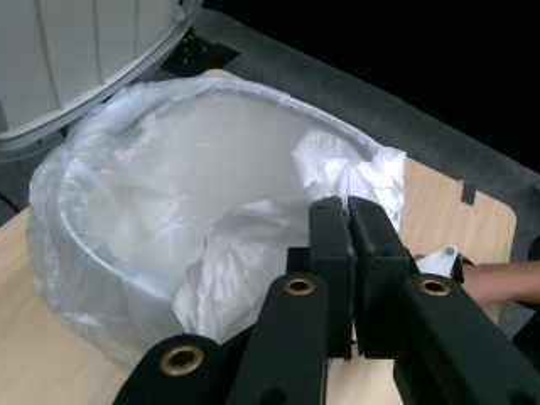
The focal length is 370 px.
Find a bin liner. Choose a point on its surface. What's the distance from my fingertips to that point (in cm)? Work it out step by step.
Where the fingertips would meet: at (341, 227), depth ~ 11.4 cm
Bin liner: at (183, 179), depth ~ 32.8 cm
Forward = object depth - fingertip depth = 32.8 - 11.4 = 21.4 cm
Right of the fingertips ~ -12.4 cm
Down from the fingertips ~ -2.8 cm
Straight-line distance = sqrt(forward**2 + right**2 + down**2) = sqrt(21.4**2 + (-12.4)**2 + (-2.8)**2) = 24.9 cm
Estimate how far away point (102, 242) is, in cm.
20.4
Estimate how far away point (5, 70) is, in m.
0.166
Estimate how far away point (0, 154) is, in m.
0.185
